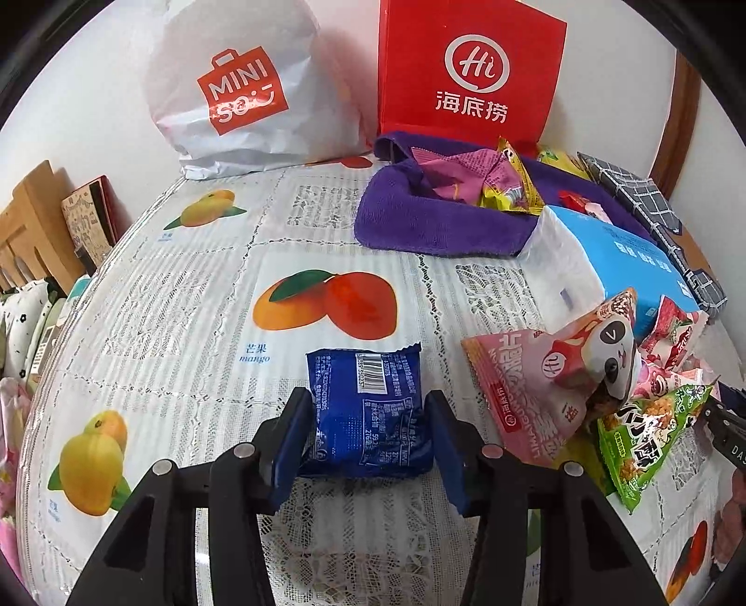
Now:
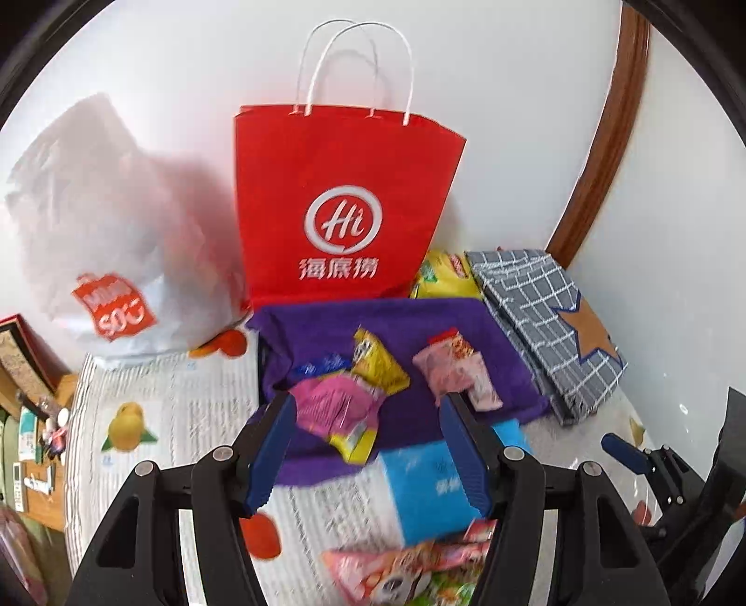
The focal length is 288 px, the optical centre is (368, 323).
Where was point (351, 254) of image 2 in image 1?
[484, 95]
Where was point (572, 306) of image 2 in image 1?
[676, 230]
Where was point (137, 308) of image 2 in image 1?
[268, 92]
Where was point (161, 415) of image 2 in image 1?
[258, 197]
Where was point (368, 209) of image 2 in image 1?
[498, 58]
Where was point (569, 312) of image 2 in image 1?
[672, 232]
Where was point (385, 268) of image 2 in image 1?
[513, 118]
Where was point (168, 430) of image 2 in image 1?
[263, 205]
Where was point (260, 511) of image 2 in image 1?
[372, 270]
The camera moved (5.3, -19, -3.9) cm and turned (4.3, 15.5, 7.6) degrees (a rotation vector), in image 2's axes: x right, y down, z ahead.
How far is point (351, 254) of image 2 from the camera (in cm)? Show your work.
In image 1: (484, 95)
Lens distortion: too large to triangulate
Depth by eye: about 33.4 cm
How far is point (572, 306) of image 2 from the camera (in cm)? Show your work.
In image 1: (676, 230)
Lens distortion: too large to triangulate
Depth by eye: about 47.0 cm
